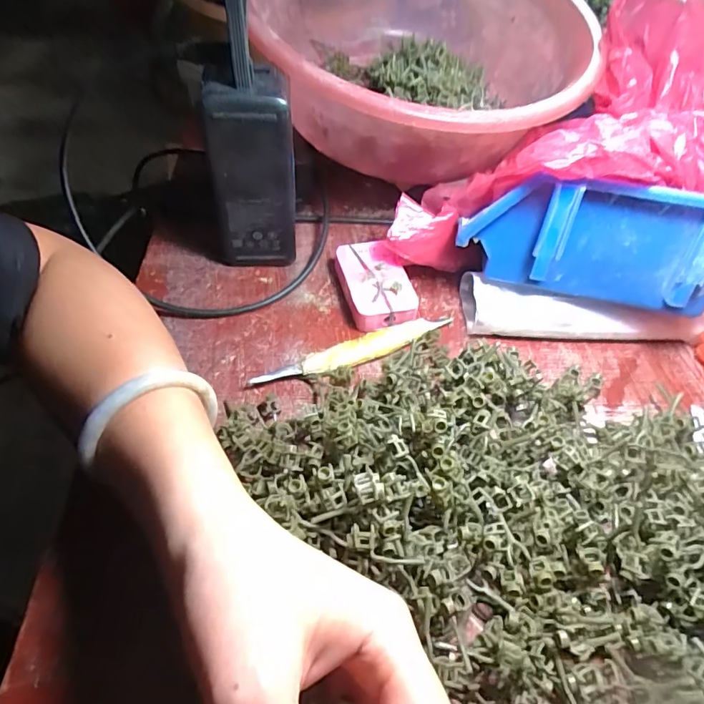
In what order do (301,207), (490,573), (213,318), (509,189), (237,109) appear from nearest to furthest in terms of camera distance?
(490,573)
(237,109)
(509,189)
(213,318)
(301,207)

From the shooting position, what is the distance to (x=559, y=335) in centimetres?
34.9

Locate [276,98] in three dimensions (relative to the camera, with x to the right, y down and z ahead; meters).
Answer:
(-0.041, -0.139, 0.266)

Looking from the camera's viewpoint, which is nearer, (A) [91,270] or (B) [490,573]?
(B) [490,573]

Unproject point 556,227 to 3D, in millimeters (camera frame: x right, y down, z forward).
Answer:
(129, -78, 304)

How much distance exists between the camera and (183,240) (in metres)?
0.395

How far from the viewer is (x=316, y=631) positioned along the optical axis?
15.5 cm

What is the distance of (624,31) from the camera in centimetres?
37.4

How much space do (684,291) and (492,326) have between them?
11.8 centimetres

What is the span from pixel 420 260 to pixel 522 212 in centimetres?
8.0

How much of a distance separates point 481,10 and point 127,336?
440 millimetres

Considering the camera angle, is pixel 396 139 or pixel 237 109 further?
pixel 396 139

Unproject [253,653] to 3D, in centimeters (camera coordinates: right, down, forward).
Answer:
(-2.9, 9.0, 14.5)

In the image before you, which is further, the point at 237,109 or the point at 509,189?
the point at 509,189

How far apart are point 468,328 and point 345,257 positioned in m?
0.106

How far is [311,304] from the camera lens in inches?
14.17

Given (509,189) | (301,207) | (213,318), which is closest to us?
(509,189)

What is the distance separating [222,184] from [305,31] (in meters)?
0.201

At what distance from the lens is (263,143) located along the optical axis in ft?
0.944

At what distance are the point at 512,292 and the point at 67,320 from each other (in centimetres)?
27.6

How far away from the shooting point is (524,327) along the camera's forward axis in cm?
34.4

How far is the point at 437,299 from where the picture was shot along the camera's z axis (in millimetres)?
371

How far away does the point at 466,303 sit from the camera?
1.224ft
